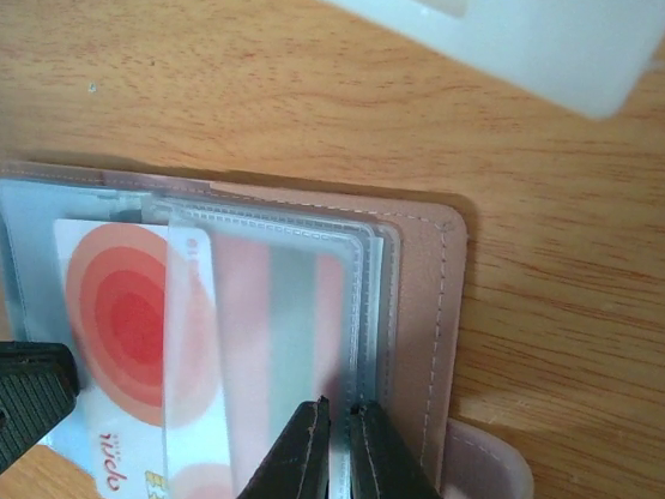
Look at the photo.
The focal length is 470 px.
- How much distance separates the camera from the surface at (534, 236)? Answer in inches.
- 3.0 inches
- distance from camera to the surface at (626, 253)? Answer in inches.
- 2.7 inches
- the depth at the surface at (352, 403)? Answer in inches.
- 3.7 inches
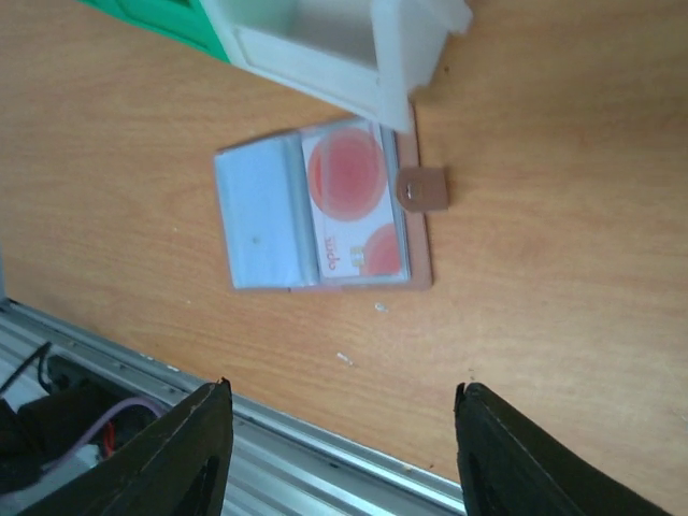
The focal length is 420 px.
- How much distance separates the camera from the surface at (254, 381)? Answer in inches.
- 12.7 inches
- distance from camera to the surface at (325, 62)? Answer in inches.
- 7.9 inches
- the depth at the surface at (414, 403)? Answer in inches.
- 9.9 inches
